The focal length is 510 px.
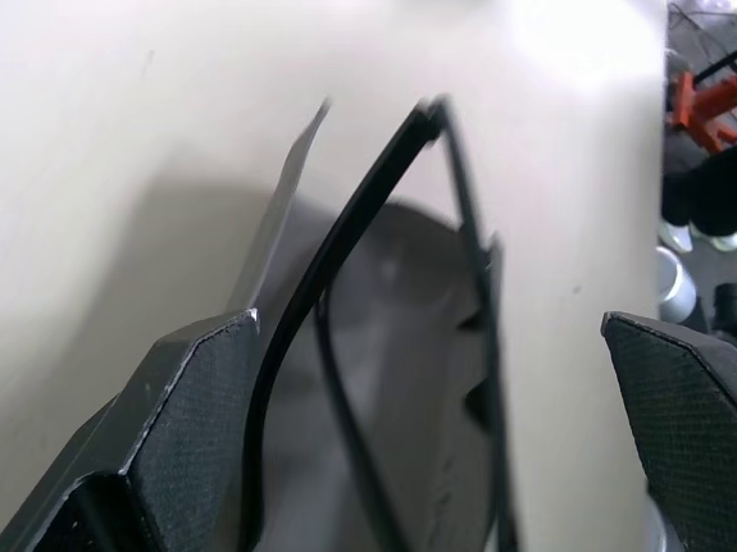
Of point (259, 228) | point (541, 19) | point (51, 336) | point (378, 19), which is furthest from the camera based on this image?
point (541, 19)

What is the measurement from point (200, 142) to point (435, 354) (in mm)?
107

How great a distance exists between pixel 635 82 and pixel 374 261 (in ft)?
0.829

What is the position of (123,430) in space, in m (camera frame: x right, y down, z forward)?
(-0.029, 0.019, 0.061)

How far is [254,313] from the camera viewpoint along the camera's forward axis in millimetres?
103

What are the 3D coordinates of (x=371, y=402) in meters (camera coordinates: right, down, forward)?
(0.001, 0.041, 0.163)

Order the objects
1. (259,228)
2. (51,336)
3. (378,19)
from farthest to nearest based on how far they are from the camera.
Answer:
(378,19)
(259,228)
(51,336)

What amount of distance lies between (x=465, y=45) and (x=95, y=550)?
25.0 centimetres

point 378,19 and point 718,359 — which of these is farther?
point 378,19

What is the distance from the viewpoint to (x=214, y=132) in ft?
0.550

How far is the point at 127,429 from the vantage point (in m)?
0.061

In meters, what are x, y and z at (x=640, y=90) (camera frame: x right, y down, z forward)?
(0.176, -0.121, 0.321)

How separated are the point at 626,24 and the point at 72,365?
0.384m

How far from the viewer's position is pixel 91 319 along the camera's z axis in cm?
13.5

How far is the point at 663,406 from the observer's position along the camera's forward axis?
80 millimetres

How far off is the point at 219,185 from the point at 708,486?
146 mm

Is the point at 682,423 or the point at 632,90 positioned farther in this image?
the point at 632,90

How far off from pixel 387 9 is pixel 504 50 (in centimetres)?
7.1

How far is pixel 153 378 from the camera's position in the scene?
0.069m

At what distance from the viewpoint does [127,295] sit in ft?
0.461

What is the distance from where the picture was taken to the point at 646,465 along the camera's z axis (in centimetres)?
8.5

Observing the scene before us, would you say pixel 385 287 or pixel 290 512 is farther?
pixel 385 287

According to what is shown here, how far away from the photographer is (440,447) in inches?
6.69
